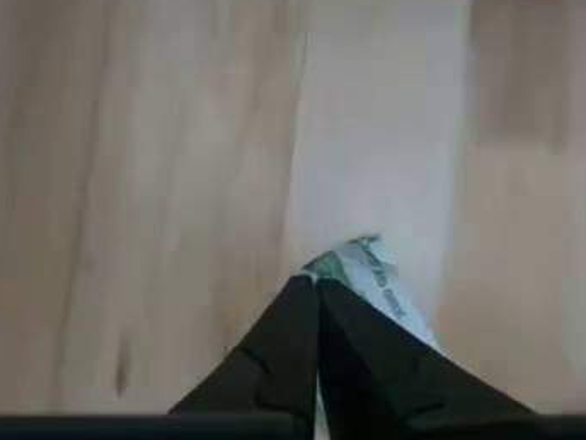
<question>Tell me the distance between the camera and pixel (137, 340).</question>
<answer>14.4 cm.</answer>
<question>Based on this photo, what's the distance between pixel (540, 147) and pixel (143, 224)?</question>
<answer>11.1 cm.</answer>
<question>From this vantage point, how far off is pixel (540, 147)?</question>
<answer>15.4 cm.</answer>
<question>Tell me the distance from the viewpoint to pixel (414, 164).</question>
<answer>15.1 cm.</answer>
<question>Tell me the distance between the camera and pixel (557, 150).</question>
<answer>15.4 cm.</answer>
<question>What is the distance between pixel (137, 340) and pixel (557, 150), measured point to point?</question>
<answer>12.5 cm.</answer>
<question>What's the z-distance of pixel (149, 86) from the camera?</question>
<answer>14.8 cm.</answer>
